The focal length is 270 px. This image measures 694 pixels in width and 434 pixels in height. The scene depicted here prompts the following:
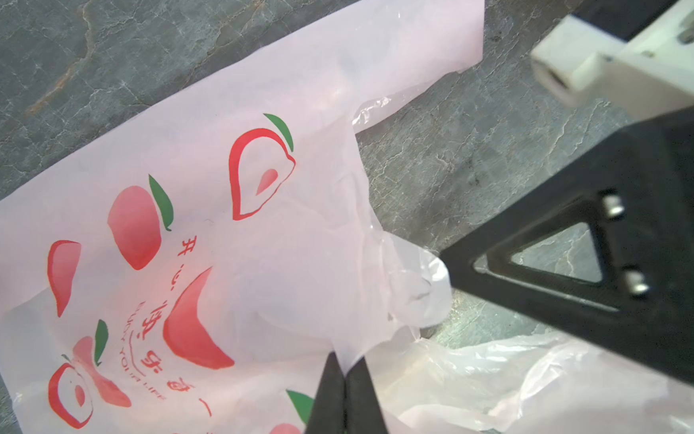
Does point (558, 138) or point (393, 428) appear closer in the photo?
point (393, 428)

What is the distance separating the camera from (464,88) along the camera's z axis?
28.3cm

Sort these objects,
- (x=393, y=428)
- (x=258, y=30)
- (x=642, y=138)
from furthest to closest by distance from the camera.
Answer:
(x=258, y=30) → (x=393, y=428) → (x=642, y=138)

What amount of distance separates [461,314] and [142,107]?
0.368 metres

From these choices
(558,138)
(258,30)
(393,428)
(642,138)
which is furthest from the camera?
(558,138)

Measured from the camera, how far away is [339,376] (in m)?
0.081

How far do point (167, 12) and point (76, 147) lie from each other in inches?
5.92

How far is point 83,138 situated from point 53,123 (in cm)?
3.0

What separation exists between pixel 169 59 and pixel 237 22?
76 millimetres

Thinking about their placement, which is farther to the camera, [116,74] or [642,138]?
[116,74]

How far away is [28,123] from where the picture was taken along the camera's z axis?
24.1 centimetres

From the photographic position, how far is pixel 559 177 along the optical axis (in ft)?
0.319

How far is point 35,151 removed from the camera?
241 mm

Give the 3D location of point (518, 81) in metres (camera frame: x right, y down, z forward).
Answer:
(0.181, -0.134, 0.289)

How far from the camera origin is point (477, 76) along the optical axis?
0.935 ft

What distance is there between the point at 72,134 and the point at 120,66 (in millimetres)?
76

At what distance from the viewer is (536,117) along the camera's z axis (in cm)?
29.0

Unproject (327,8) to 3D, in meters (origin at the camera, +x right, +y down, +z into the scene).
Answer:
(-0.020, -0.199, 0.272)

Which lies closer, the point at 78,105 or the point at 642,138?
the point at 642,138

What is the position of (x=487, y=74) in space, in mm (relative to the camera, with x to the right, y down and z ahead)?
(147, -139, 286)

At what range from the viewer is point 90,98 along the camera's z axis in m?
0.247

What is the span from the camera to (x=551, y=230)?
0.118m

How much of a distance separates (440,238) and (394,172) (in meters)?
0.078
